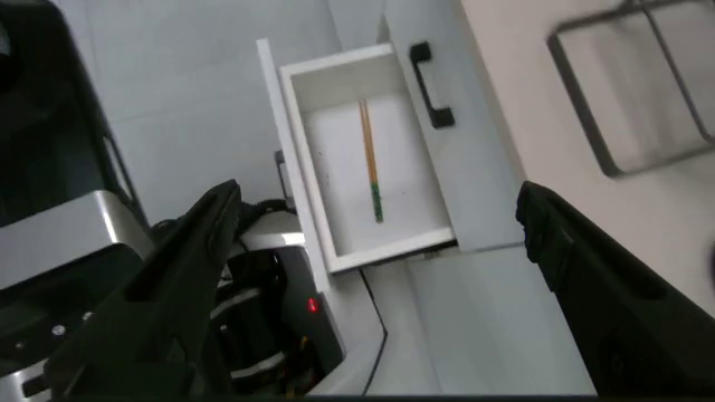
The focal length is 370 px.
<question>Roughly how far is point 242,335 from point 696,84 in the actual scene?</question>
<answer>Roughly 79.8 centimeters.</answer>
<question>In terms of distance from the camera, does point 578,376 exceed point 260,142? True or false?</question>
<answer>False</answer>
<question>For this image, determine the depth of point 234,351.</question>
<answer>75.6 centimeters or so.</answer>
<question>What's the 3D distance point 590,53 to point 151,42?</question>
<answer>Somewhere around 129.3 centimeters.</answer>
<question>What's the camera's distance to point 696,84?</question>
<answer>I'd say 26.0 centimeters.</answer>
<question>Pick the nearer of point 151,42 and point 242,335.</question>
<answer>Going with point 242,335.</answer>
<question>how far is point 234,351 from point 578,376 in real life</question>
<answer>It comes to 66.8 centimeters.</answer>
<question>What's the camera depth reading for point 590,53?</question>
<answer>That's 26.2 centimeters.</answer>
